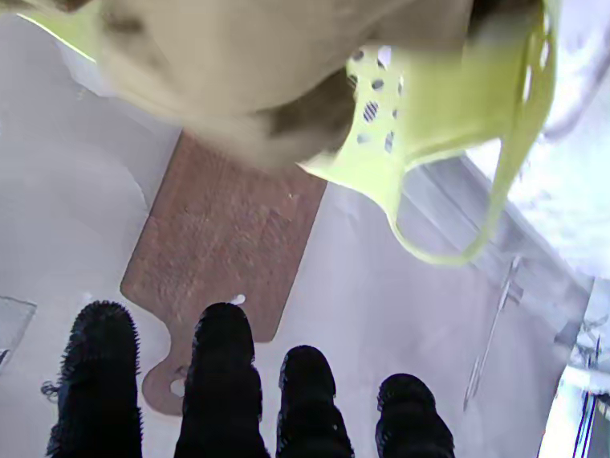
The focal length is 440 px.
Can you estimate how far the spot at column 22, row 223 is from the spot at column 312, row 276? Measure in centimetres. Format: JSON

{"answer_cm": 25.1}

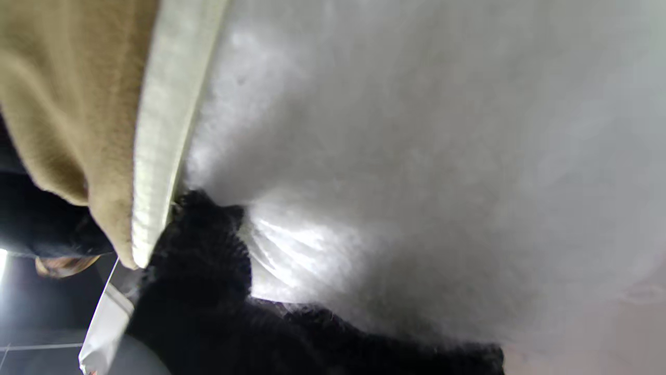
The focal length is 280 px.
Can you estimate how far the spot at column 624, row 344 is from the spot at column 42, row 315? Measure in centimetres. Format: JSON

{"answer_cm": 392.6}

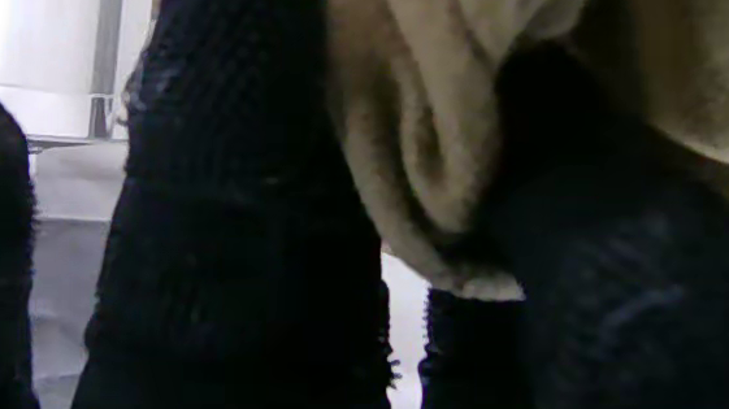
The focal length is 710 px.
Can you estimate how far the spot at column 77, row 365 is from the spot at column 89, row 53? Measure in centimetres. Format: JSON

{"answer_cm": 23.3}

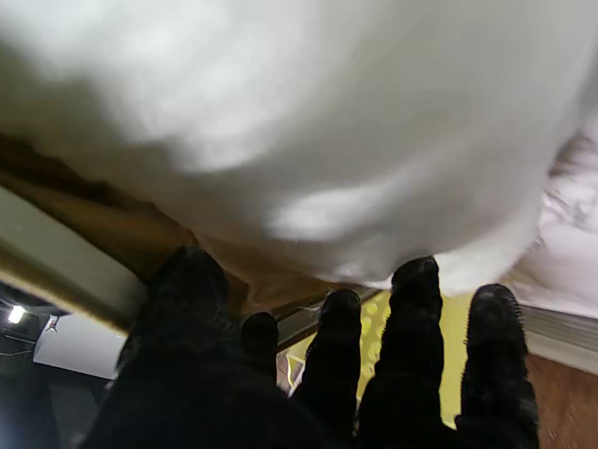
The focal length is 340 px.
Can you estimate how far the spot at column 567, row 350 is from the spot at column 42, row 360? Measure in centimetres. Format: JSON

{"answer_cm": 482.5}

